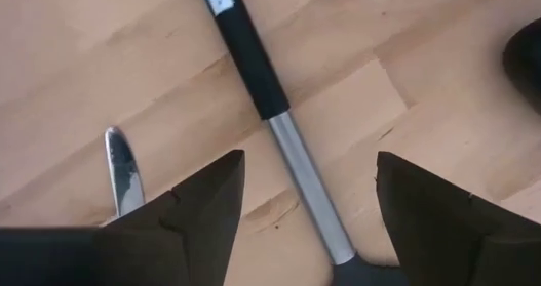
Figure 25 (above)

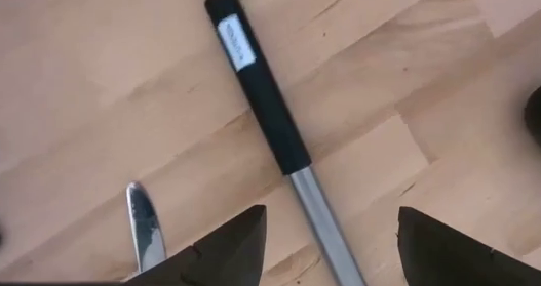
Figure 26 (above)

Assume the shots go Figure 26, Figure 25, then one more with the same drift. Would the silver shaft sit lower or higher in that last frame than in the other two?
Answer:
higher
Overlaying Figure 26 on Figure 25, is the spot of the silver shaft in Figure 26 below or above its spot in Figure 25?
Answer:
below
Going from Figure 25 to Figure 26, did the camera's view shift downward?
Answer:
no
